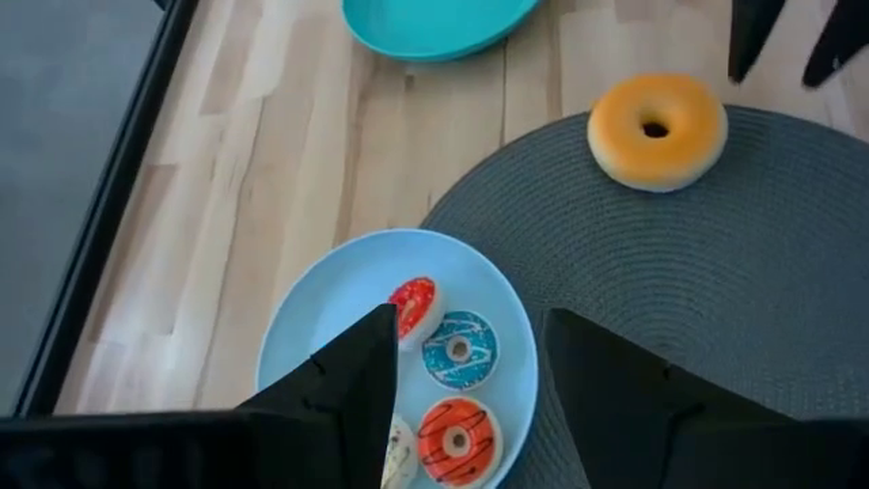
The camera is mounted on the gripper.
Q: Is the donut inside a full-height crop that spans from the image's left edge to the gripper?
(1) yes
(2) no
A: 2
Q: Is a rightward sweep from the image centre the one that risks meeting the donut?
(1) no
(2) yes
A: 2
